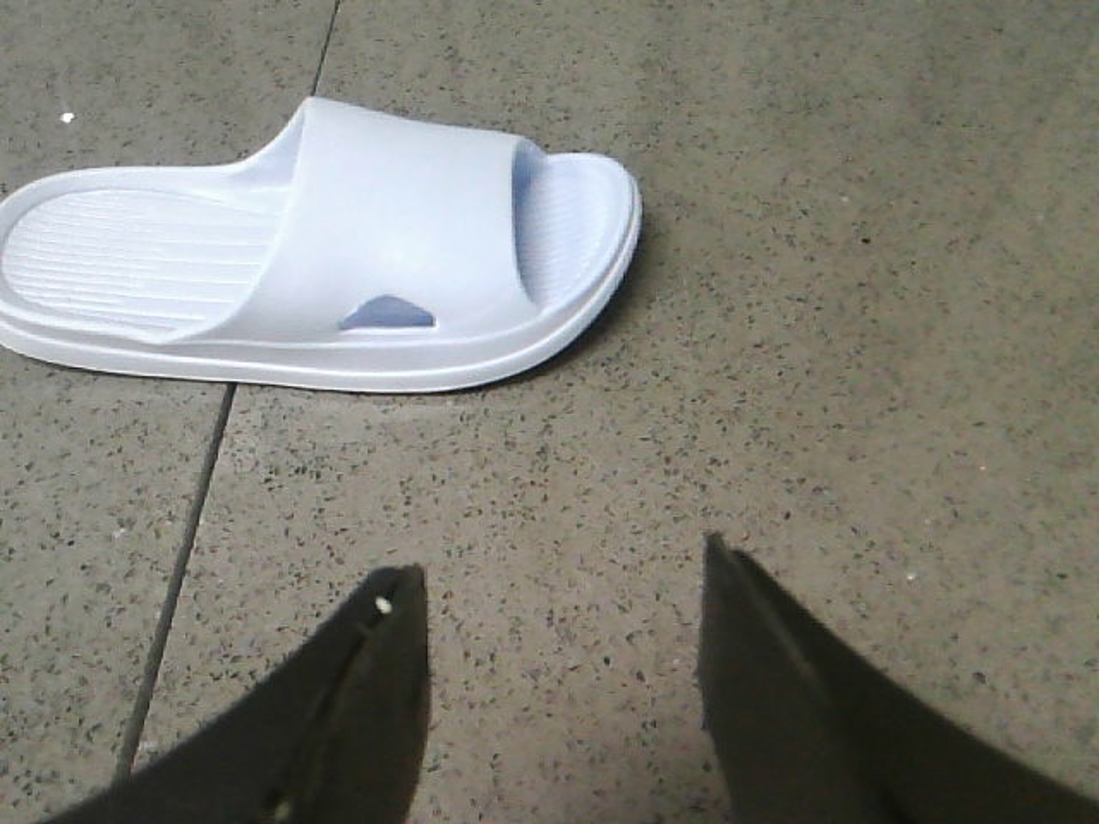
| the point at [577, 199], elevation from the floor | 1.0 inches |
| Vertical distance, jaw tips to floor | 5.0 inches |
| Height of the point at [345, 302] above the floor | 1.4 inches |
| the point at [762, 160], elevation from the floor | 0.0 inches |
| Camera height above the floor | 9.4 inches |
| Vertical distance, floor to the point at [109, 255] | 0.9 inches |
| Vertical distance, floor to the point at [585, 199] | 1.0 inches |
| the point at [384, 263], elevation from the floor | 1.6 inches |
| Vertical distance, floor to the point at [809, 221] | 0.0 inches |
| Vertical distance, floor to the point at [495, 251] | 1.5 inches |
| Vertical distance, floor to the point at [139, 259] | 0.9 inches |
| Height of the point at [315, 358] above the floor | 0.6 inches |
